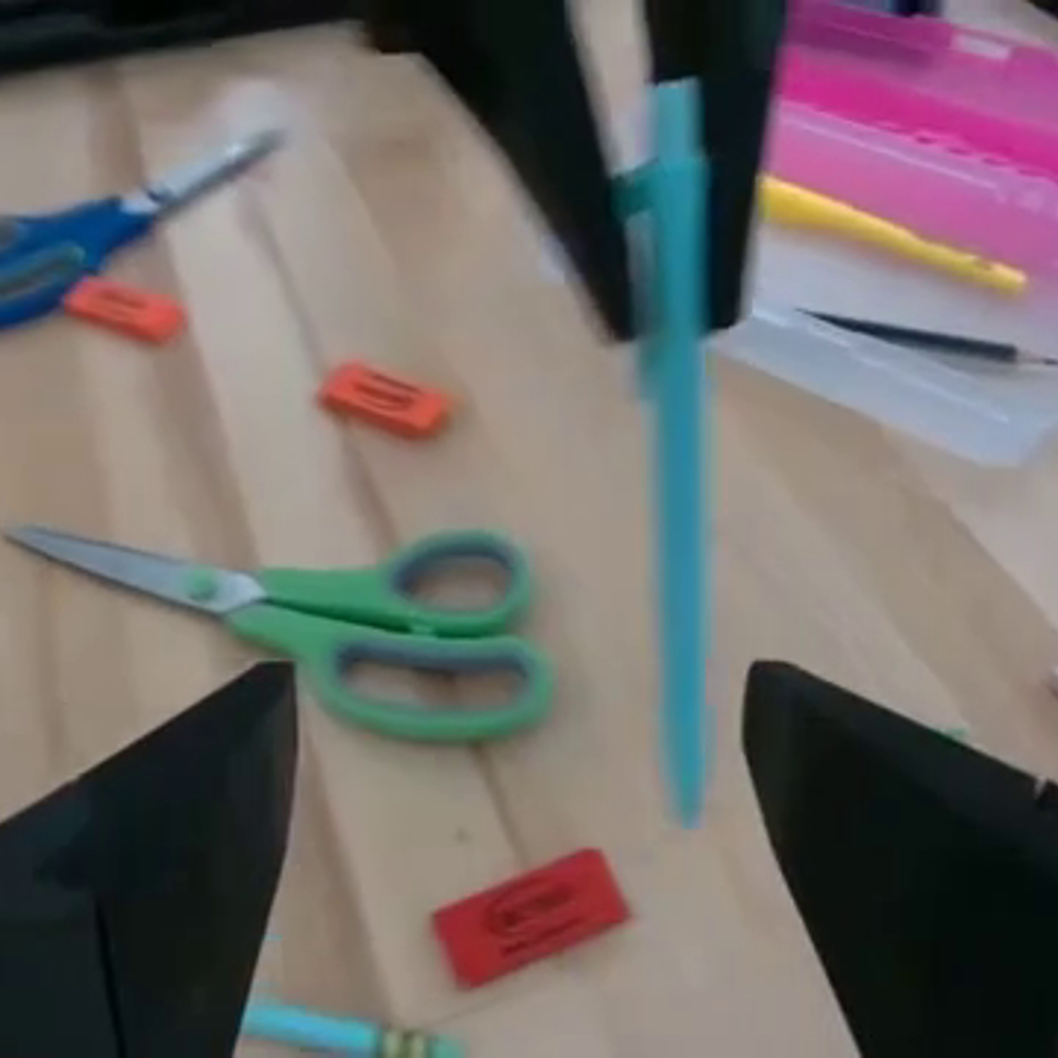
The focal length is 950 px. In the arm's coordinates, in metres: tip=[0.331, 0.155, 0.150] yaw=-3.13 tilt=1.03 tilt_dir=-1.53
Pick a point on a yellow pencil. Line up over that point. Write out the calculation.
Yellow pencil: at (894, 239)
Spot straight below the gripper: (498, 1007)
Error right in the image ≈ 0.182 m
Error up in the image ≈ 0.299 m
Image right, in the arm's axes = (cos(yaw), sin(yaw)) = (cos(-3.13), sin(-3.13)) = (-1.000, -0.012)
Image up, in the arm's axes = (-sin(yaw), cos(yaw)) = (0.012, -1.000)
Move = error right × image right + error up × image up = 0.182 × (-1.000, -0.012) + 0.299 × (0.012, -1.000) = (-0.178, -0.301) m
Goal = tip + move = (0.331, 0.155) + (-0.178, -0.301) = (0.153, -0.146) m
Distance to move = √((-0.178)² + (-0.301)²) = 0.350 m
Already lined up (within 0.02 m)? 0.350 ≥ 0.02, so no
